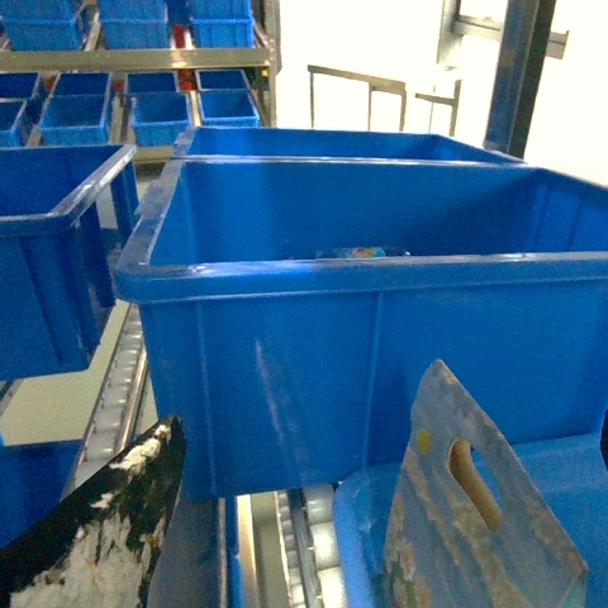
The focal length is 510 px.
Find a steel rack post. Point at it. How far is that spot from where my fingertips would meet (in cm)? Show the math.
Where the fingertips would meet: at (400, 428), depth ≈ 10.0 cm
Steel rack post: at (514, 76), depth ≈ 76.2 cm
Forward = object depth - fingertip depth = 76.2 - 10.0 = 66.2 cm
Right of the fingertips ≈ 22.9 cm
Down from the fingertips ≈ -38.0 cm
Straight-line distance = √(forward² + right² + down²) = √(66.2² + 22.9² + (-38.0)²) = 79.7 cm
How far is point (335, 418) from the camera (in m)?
0.325
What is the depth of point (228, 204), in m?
0.581
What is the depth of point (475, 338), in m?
0.322
